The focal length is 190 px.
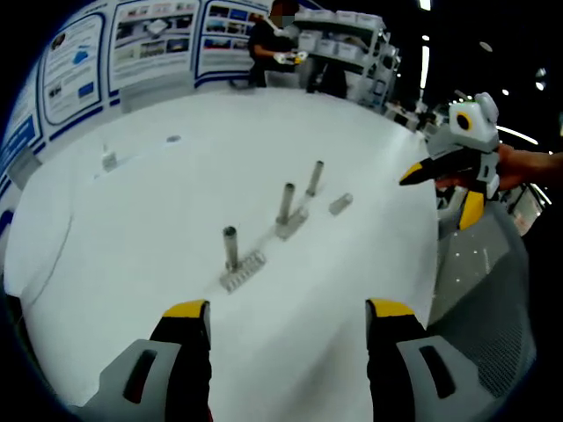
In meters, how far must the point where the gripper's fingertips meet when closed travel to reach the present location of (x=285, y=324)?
0.058

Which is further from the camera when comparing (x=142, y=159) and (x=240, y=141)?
(x=240, y=141)

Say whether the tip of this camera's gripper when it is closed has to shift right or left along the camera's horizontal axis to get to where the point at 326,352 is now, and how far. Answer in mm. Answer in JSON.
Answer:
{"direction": "right", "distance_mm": 36}

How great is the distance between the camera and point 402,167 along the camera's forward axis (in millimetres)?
484

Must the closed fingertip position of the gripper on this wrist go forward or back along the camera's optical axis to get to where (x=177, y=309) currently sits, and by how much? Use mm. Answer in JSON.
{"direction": "back", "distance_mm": 35}

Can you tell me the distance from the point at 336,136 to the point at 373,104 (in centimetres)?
308.5

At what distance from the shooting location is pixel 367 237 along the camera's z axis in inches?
9.79

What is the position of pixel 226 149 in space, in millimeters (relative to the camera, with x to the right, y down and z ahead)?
(-120, -135, 355)

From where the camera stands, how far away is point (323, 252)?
21.9 centimetres

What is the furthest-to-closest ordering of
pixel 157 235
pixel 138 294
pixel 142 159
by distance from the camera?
1. pixel 142 159
2. pixel 157 235
3. pixel 138 294

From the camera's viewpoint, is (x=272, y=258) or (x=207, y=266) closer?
(x=207, y=266)

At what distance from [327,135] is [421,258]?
426mm

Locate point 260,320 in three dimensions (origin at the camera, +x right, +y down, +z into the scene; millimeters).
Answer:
(-22, 97, 152)

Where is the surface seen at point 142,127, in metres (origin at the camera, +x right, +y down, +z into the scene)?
(-0.453, -0.282, 0.417)

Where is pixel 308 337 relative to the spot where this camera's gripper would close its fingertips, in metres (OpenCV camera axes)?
(0.018, 0.055, 0.031)

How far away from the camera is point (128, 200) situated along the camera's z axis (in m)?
0.217

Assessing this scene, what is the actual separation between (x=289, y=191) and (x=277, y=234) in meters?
0.057

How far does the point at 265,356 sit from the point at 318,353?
4.9 cm

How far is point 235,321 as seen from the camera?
0.147 metres

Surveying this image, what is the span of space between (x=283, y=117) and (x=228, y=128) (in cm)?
23.0

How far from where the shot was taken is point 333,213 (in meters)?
0.268

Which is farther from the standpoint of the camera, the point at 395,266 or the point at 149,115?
the point at 149,115

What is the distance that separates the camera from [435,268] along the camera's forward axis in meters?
0.225

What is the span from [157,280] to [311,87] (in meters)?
1.609

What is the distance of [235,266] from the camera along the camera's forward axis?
0.587 ft

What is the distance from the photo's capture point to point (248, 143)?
0.388 m

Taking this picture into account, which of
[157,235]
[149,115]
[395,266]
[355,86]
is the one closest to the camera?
[157,235]
